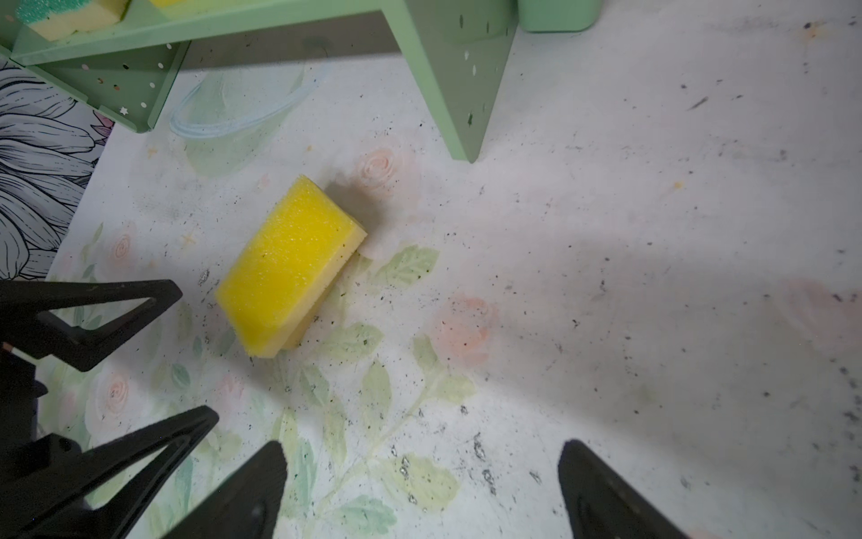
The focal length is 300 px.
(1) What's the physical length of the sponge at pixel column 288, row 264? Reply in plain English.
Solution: Roughly 4.5 inches.
